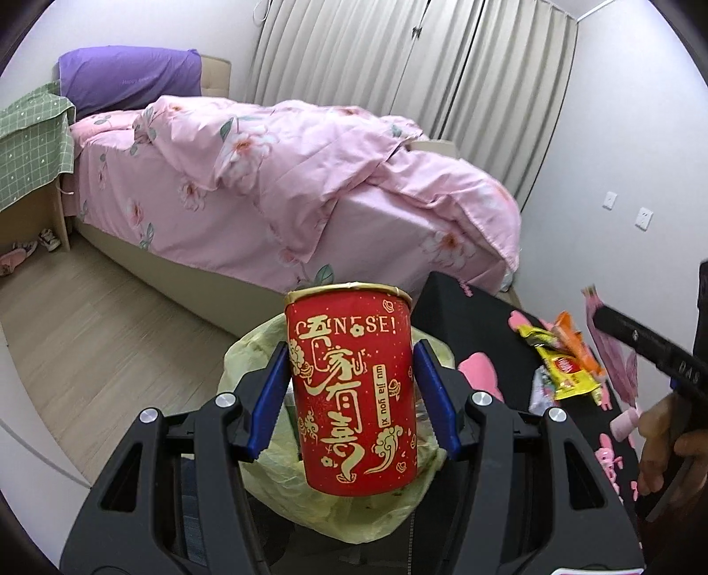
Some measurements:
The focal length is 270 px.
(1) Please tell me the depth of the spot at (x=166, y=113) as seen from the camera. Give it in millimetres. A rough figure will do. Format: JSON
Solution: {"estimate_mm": 463}
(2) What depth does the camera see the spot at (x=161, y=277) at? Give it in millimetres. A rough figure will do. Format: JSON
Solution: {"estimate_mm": 774}
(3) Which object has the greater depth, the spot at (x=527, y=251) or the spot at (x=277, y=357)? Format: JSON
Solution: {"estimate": "spot at (x=527, y=251)"}
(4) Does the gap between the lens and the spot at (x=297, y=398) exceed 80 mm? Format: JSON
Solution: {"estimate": true}
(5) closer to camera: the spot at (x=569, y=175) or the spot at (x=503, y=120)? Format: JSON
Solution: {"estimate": "spot at (x=569, y=175)"}
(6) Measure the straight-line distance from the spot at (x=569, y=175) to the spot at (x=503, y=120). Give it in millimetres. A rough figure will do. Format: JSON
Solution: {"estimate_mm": 732}
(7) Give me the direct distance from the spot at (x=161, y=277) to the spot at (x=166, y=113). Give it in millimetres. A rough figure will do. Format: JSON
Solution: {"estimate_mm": 548}
